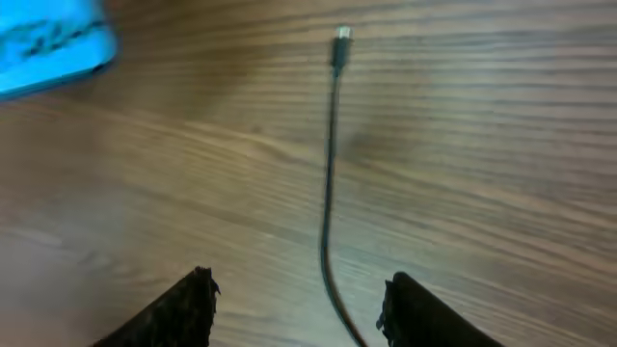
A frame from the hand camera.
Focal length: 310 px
additional distance the point at [143, 255] beyond the point at [471, 270]:
9.6 centimetres
depth order the phone near [48, 43] vs the point at [522, 280] - farther:
the point at [522, 280]
the point at [440, 79] range from camera:
20.7 centimetres
